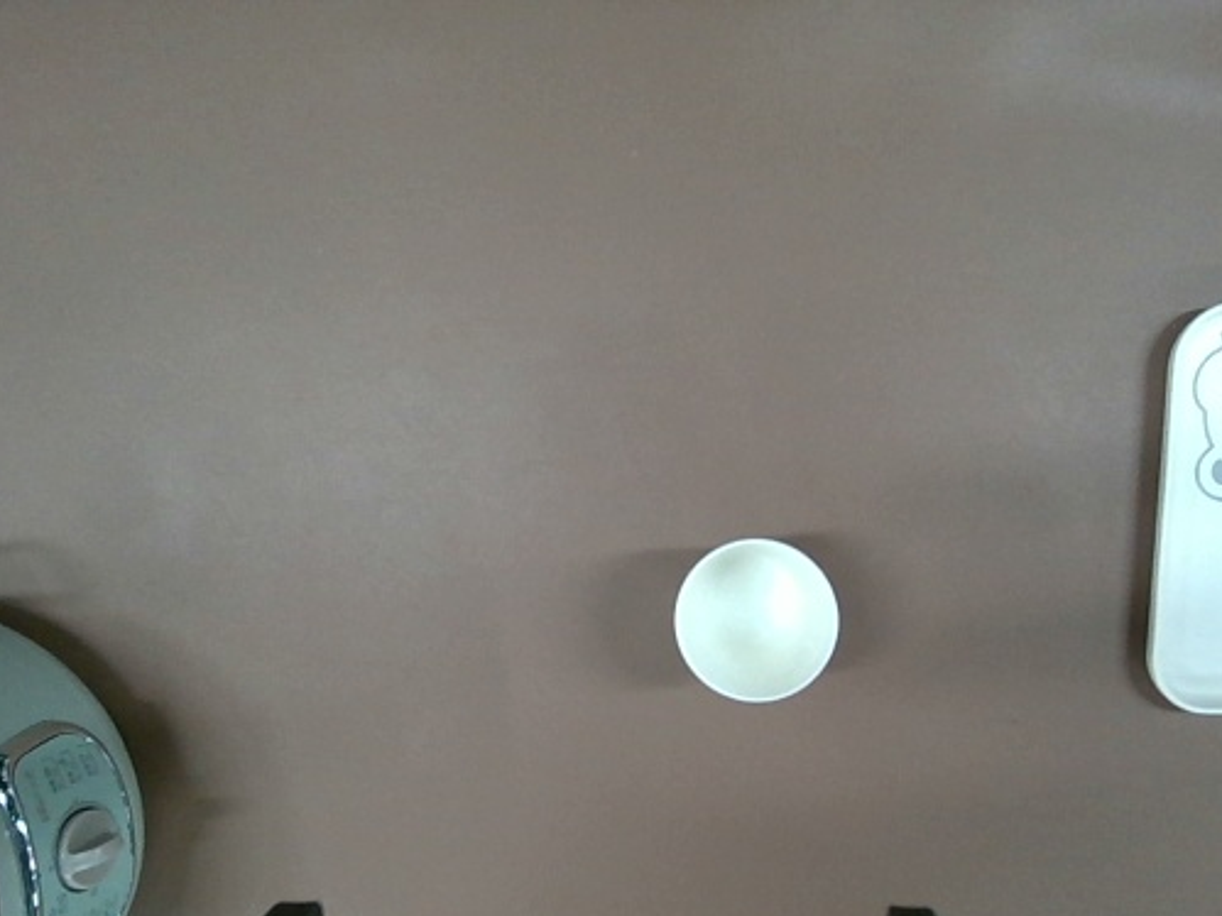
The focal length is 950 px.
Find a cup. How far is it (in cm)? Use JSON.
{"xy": [755, 623], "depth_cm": 48.6}
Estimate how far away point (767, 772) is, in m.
0.54
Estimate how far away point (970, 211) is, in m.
0.50
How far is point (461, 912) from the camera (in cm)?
55.7
